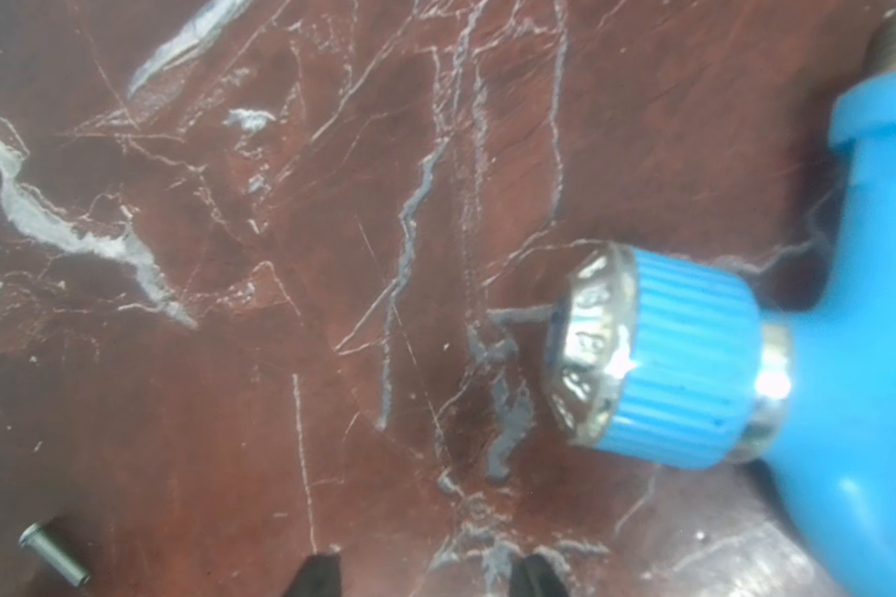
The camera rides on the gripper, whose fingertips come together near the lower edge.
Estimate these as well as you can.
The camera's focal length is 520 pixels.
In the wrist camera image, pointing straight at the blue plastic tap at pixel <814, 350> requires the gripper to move up.
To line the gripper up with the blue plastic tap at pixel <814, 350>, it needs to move 2.7 inches right.
